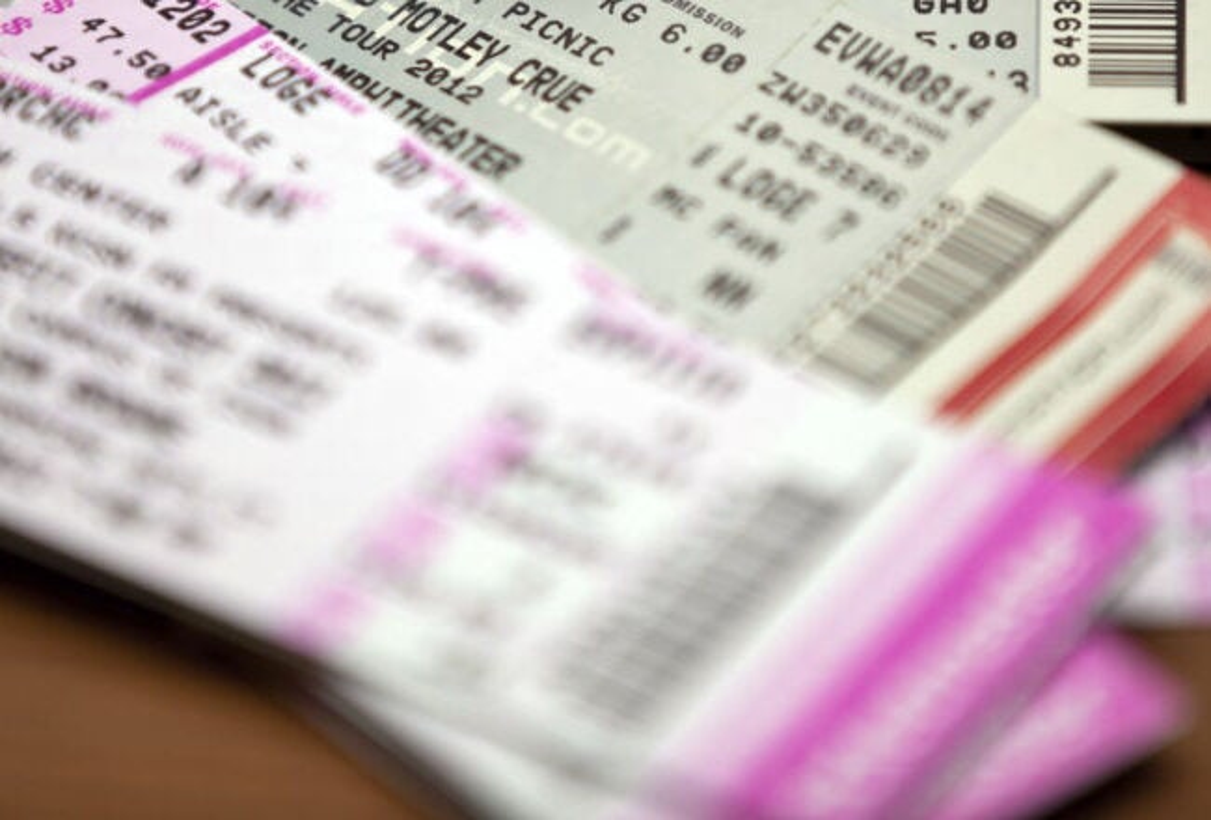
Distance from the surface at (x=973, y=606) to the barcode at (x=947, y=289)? ~4cm
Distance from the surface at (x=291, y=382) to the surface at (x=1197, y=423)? ~9cm
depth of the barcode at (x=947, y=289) The depth is 31cm.
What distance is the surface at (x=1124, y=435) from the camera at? About 30cm.
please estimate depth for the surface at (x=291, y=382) The depth is 29cm.
